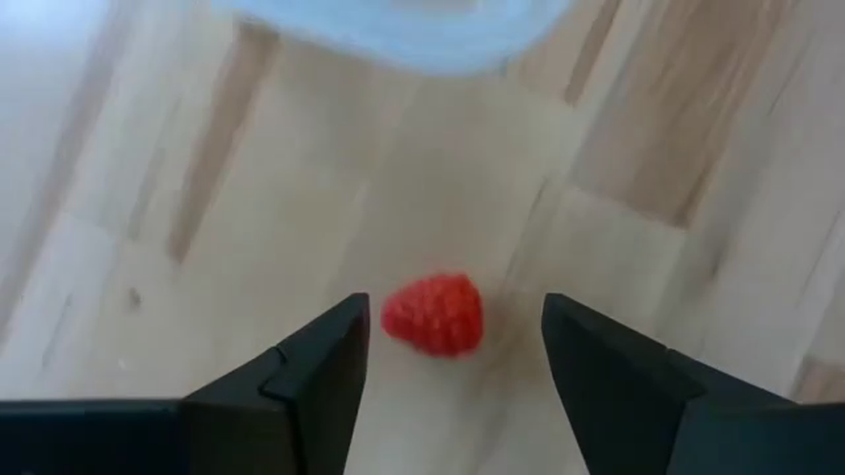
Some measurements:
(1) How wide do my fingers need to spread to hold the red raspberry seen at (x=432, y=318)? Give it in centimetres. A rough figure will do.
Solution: Around 3 cm.
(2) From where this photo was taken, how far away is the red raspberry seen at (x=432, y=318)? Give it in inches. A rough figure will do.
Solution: Around 5 in.
